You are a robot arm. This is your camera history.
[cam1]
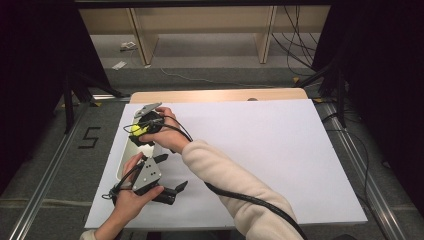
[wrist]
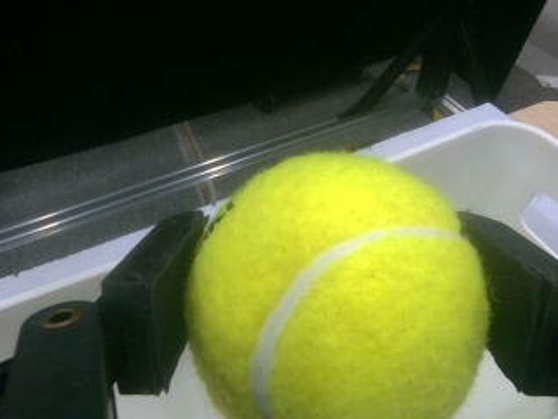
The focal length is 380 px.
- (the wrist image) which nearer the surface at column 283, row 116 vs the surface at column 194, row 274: the surface at column 194, row 274
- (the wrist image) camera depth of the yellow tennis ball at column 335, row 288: 63 mm
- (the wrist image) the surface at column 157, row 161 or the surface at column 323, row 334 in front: the surface at column 323, row 334
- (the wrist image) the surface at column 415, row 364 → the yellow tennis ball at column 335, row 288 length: 20 mm
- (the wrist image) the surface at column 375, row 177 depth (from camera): 74 mm
